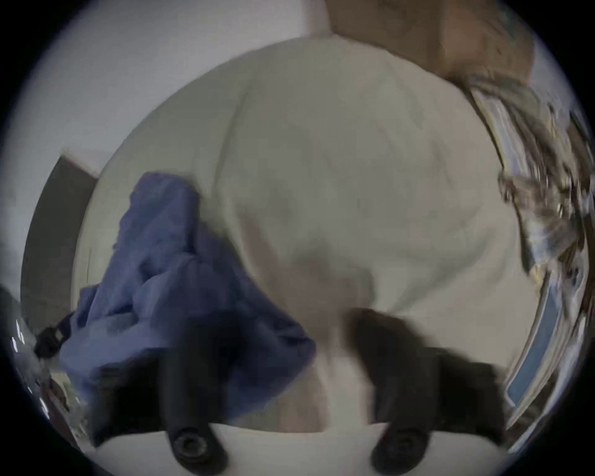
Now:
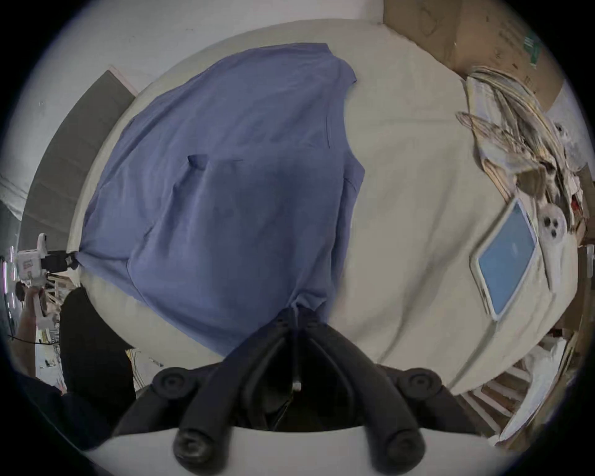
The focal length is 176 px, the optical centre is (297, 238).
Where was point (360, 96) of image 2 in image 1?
[406, 235]
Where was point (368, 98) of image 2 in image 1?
[417, 236]
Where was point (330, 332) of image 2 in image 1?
on the gripper
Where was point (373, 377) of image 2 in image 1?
on the gripper
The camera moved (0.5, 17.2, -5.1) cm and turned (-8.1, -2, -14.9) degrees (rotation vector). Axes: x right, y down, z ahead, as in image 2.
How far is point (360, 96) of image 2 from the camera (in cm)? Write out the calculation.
Same point in image 1: (406, 235)
Lens distortion: too large to triangulate
Estimated depth ≈ 15.7 cm
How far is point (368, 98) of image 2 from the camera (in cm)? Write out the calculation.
Same point in image 1: (417, 236)
Lens distortion: too large to triangulate
Estimated depth ≈ 15.5 cm
